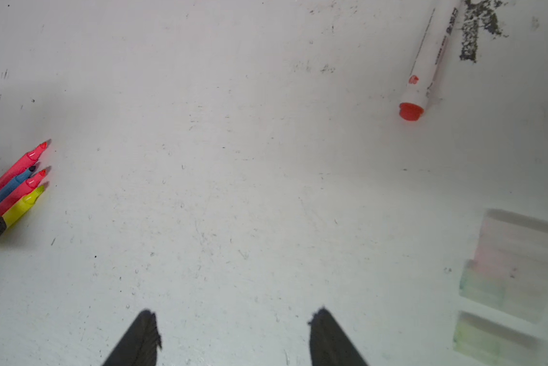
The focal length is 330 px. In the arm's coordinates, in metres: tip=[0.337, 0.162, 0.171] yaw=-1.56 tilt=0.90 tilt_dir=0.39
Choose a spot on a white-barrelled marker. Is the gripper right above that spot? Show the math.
White-barrelled marker: pixel (441, 20)
Going straight down, the gripper lands at: (326, 291)
Error right in the picture ≈ 0.101 m
Error up in the picture ≈ 0.167 m
Picture right, in the arm's axes = (cos(yaw), sin(yaw)) = (cos(-1.56), sin(-1.56)) = (0.011, -1.000)
Picture up, in the arm's axes = (-sin(yaw), cos(yaw)) = (1.000, 0.011)
Move = error right × picture right + error up × picture up = 0.101 × (0.011, -1.000) + 0.167 × (1.000, 0.011) = (0.168, -0.099) m
Goal = tip + move = (0.337, 0.162) + (0.168, -0.099) = (0.505, 0.063) m
Length of the move = √(0.168² + (-0.099)²) = 0.195 m
Lined up (within 0.02 m)? 0.195 ≥ 0.02, so no
